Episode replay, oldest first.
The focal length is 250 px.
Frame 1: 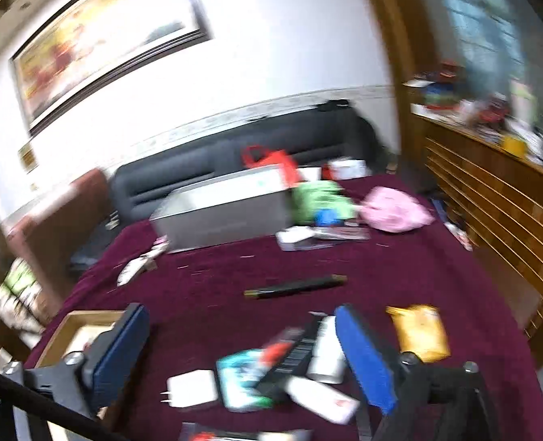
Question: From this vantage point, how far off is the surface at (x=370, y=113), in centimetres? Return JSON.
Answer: {"result_cm": 156.2}

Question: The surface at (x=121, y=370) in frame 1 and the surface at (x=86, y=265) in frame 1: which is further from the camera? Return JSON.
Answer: {"result": "surface at (x=86, y=265) in frame 1"}

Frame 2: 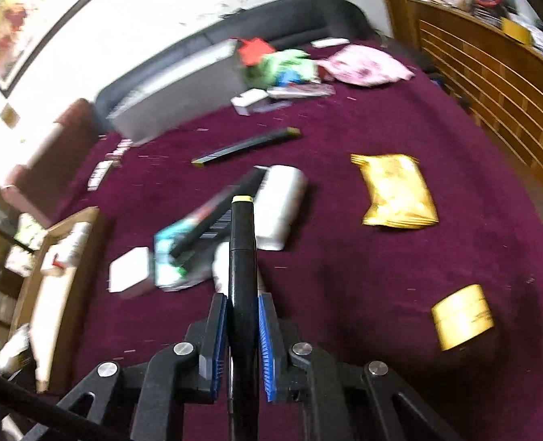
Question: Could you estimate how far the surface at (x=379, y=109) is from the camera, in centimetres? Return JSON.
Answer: {"result_cm": 29.7}

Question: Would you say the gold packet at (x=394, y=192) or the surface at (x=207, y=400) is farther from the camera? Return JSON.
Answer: {"result": "gold packet at (x=394, y=192)"}

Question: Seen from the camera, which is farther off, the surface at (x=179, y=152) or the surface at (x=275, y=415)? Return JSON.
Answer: {"result": "surface at (x=179, y=152)"}

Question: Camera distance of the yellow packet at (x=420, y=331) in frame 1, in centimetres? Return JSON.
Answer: {"result_cm": 23.3}

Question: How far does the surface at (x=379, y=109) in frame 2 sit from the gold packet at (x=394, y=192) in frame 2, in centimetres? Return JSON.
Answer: {"result_cm": 17.5}

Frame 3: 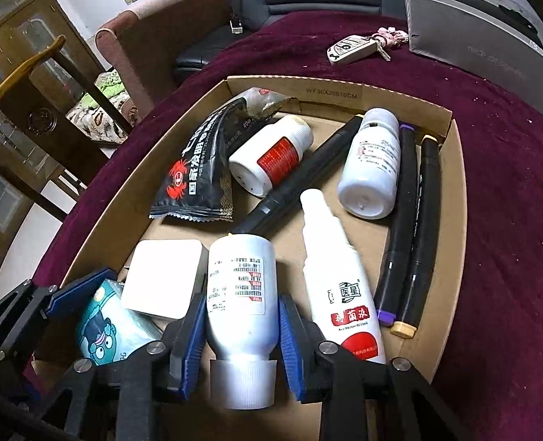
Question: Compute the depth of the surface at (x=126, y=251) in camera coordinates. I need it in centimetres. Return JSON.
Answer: {"result_cm": 16.2}

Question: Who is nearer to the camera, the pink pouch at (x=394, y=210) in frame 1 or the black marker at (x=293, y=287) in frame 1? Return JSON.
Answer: {"result": "black marker"}

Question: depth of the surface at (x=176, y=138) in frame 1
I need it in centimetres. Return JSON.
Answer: {"result_cm": 160.0}

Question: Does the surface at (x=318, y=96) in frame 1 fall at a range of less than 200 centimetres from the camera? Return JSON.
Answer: {"result": true}

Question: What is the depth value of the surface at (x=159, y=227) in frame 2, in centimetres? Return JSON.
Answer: {"result_cm": 29.3}

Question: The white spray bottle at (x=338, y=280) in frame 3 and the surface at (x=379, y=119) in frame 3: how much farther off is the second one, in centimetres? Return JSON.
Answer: {"result_cm": 4.3}

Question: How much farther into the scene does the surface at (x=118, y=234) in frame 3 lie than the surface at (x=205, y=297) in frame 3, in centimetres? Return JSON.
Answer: {"result_cm": 4.8}

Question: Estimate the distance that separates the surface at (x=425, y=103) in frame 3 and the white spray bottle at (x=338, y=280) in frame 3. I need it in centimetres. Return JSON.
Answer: {"result_cm": 14.1}

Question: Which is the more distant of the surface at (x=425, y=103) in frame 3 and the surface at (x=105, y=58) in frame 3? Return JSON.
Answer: {"result": "surface at (x=105, y=58) in frame 3"}

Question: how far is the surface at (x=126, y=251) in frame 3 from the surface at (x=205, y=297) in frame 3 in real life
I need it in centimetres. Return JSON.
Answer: {"result_cm": 9.6}

